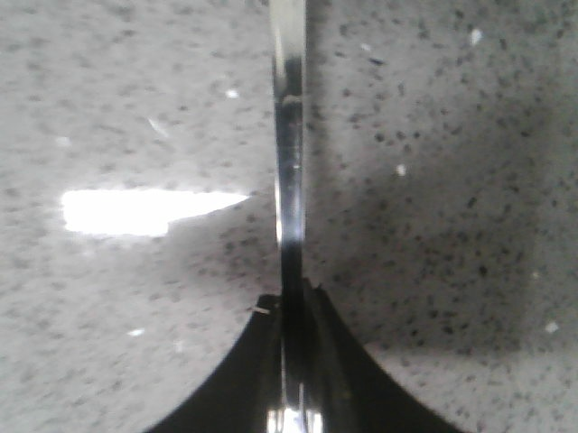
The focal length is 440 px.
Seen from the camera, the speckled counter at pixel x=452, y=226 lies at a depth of 0.12 meters.
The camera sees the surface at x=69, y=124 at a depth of 0.13 meters.
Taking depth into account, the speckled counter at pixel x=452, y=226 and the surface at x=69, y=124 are 0.11 meters apart.
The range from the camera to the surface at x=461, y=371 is 0.14 meters.
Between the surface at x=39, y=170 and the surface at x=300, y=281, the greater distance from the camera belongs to the surface at x=39, y=170.
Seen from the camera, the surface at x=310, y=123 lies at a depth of 0.12 meters.
